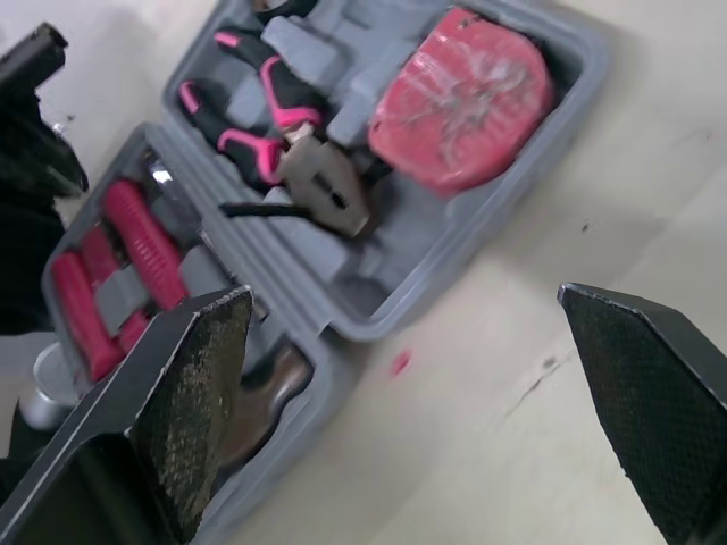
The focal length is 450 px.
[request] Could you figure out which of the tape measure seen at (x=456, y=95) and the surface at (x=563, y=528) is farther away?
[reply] The tape measure seen at (x=456, y=95)
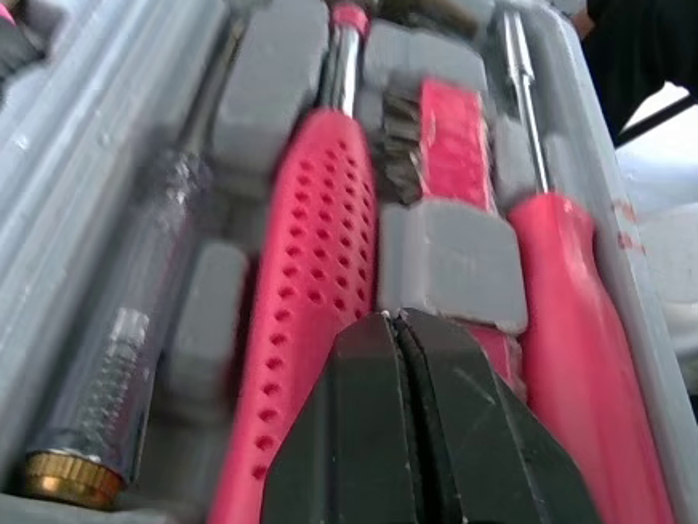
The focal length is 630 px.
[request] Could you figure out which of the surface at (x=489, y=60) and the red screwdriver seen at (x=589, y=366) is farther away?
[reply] The surface at (x=489, y=60)
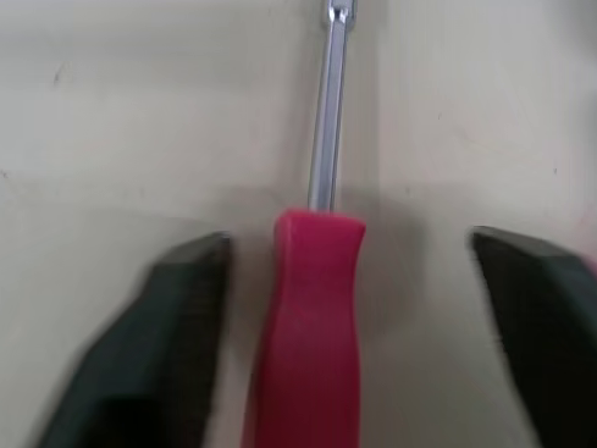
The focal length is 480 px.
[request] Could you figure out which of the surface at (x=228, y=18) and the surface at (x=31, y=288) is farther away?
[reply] The surface at (x=228, y=18)
